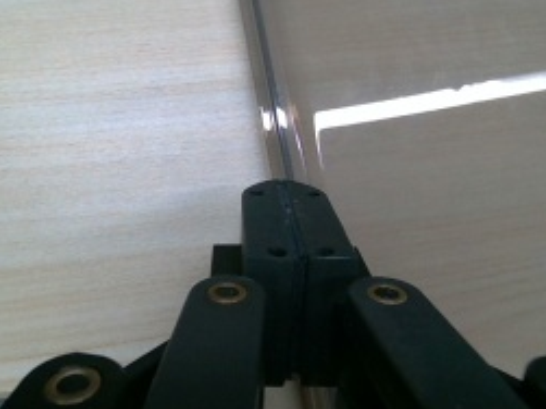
Pixel (542, 20) sits 14.4 centimetres from the camera.
Seen from the camera, pixel (523, 77) lies at a depth of 13.9 centimetres.
Measured from the camera, pixel (542, 268) is 12.4 centimetres away.
Measured point to point, pixel (492, 207) and pixel (525, 33) are 5.5 centimetres apart.
Looking through the camera, pixel (59, 155) is about 12.2 centimetres away.
